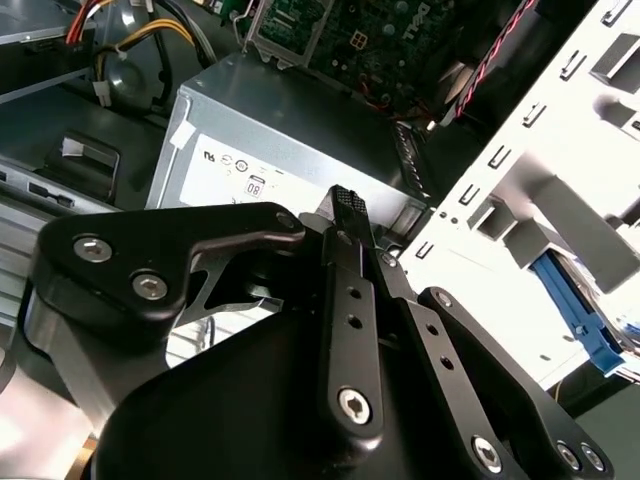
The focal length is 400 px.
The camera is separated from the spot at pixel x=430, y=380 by 7.8 cm.
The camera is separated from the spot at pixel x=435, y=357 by 8.4 cm.
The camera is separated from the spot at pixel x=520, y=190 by 37.0 cm.
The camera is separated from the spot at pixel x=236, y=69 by 24.3 cm.
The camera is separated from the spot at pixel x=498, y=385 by 9.6 cm.
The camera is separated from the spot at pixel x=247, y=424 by 6.2 cm.
